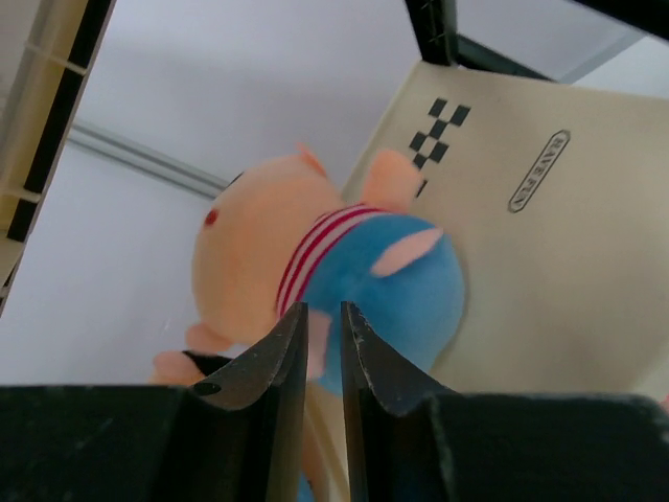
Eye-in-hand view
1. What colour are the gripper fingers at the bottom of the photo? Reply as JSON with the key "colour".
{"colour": "black"}
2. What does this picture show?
It shows a stuffed toy with a striped band around its neck, next to a pale board, with a gripper's fingers in the foreground.
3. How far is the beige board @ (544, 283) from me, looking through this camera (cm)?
The camera is 16.6cm from the beige board @ (544, 283).
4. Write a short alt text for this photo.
A soft plush toy lies by a board with a checkered mark, seen past dark gripper fingers.
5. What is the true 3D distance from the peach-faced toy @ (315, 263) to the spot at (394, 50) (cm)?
That's roughly 37.8cm.
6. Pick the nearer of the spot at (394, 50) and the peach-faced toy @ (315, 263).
The peach-faced toy @ (315, 263) is closer.
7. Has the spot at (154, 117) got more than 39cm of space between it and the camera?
yes
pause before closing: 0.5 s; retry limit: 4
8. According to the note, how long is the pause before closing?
The pause before closing is 0.5 s.
